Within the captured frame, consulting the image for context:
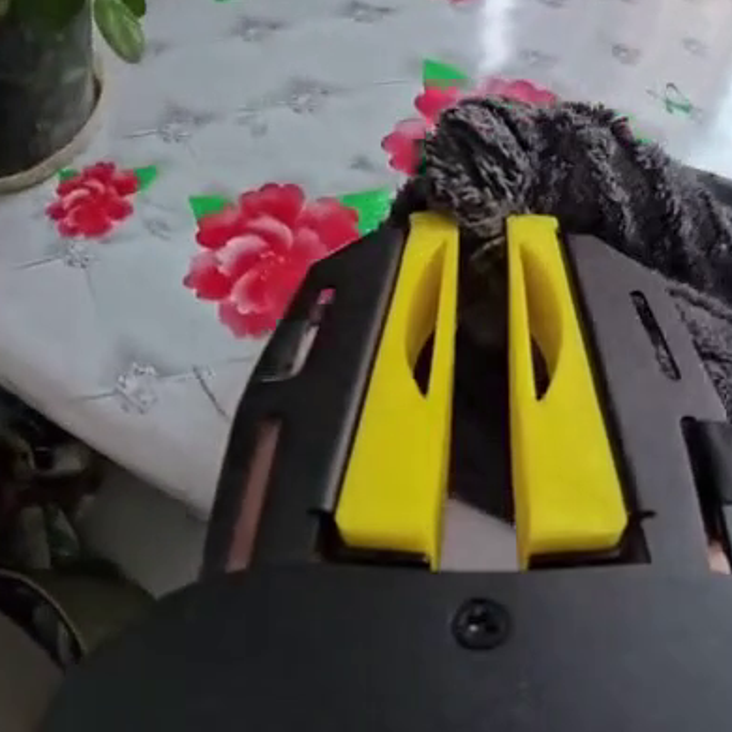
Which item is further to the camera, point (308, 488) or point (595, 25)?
point (595, 25)

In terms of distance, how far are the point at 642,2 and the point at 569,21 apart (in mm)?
135

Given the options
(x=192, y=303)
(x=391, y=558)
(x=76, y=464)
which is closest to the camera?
(x=391, y=558)

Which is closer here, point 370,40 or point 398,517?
point 398,517

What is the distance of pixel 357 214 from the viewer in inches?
13.93

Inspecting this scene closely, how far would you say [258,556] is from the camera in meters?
0.070

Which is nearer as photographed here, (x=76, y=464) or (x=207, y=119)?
(x=207, y=119)

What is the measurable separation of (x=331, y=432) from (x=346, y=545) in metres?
0.016

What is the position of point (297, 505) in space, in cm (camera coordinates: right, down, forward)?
(-1.0, 1.9, 7.4)

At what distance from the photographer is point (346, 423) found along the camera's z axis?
0.265ft

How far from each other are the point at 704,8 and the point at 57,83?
2.339 feet

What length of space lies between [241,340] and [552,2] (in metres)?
0.474

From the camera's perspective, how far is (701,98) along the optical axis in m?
0.400

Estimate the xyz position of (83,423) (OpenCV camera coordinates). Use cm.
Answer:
(-17.9, 4.4, 32.3)

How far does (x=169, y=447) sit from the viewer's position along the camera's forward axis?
308 millimetres

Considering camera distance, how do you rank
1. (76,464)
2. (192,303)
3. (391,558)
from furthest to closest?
(76,464)
(192,303)
(391,558)

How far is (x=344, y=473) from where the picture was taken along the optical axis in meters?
0.077

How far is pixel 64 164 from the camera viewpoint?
14.47 inches

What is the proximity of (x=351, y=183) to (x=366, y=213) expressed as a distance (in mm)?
29

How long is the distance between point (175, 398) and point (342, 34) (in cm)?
34.3

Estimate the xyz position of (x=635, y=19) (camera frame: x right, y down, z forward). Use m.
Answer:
(0.292, -0.378, 0.443)

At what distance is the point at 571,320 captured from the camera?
0.087 metres

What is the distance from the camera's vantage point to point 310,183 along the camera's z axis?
36.3cm
